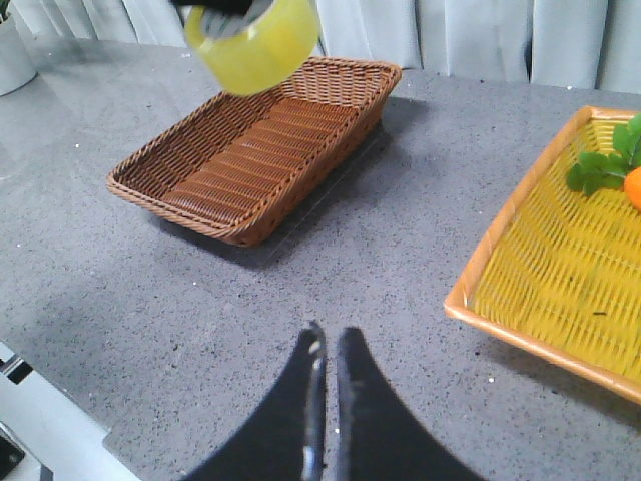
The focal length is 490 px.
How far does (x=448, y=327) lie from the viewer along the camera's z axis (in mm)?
415

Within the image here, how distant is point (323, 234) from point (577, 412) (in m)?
0.287

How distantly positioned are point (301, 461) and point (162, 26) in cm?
115.0

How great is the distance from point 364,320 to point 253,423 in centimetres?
37.1

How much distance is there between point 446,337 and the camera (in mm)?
410

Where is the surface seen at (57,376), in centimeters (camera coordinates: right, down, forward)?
(-25.6, 14.0, 47.5)

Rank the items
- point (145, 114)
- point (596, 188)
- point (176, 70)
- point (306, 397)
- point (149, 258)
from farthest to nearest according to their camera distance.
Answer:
point (176, 70), point (145, 114), point (149, 258), point (596, 188), point (306, 397)

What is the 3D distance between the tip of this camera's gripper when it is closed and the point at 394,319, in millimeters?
326

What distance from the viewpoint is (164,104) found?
2.881 feet

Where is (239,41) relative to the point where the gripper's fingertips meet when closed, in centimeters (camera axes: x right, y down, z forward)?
(-5.9, -16.1, 22.1)

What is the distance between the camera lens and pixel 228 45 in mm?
341

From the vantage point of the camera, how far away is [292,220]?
1.846ft

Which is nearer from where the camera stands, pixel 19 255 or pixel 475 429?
pixel 475 429

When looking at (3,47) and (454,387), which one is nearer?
(454,387)

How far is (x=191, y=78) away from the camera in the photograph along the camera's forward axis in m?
0.938

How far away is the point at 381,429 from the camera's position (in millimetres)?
72

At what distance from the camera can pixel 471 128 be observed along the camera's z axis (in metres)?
0.615

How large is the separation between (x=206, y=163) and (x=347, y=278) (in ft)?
0.985

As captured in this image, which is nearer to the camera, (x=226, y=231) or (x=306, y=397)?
(x=306, y=397)

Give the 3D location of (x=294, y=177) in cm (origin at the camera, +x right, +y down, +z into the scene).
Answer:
(-3.1, -5.4, 50.9)

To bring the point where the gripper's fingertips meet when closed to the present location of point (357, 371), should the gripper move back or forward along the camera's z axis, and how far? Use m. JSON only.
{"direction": "back", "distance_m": 0.027}

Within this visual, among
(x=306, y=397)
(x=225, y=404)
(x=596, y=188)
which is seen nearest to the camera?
(x=306, y=397)

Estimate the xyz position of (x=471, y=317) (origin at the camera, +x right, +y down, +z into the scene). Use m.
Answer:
(0.101, 0.060, 0.340)

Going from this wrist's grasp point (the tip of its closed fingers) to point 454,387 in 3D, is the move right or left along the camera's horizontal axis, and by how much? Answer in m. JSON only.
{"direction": "right", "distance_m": 0.098}

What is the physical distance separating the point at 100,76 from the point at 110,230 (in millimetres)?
580

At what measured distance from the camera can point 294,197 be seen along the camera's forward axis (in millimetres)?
542

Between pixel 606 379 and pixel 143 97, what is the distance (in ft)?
2.881
